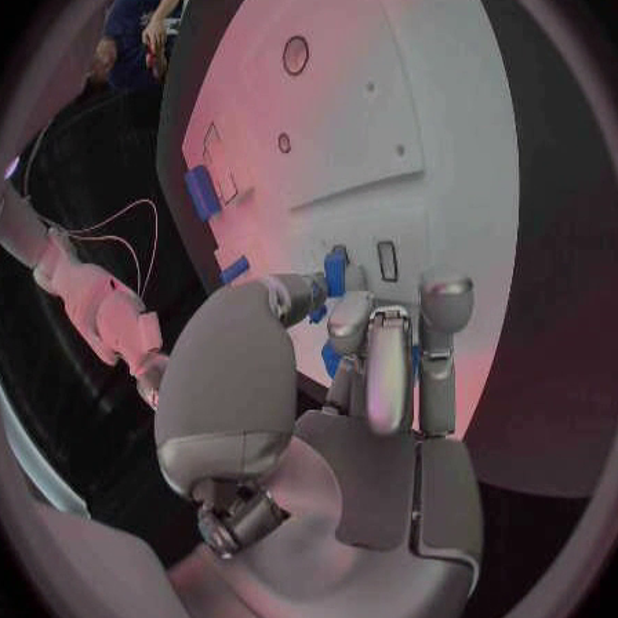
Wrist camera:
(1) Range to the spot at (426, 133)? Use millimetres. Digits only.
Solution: 65
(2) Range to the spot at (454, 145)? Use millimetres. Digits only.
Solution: 60
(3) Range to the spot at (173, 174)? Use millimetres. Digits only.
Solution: 321
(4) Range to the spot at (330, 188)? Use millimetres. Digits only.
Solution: 112
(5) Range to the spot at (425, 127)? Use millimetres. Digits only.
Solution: 64
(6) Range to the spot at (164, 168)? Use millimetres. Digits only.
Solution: 346
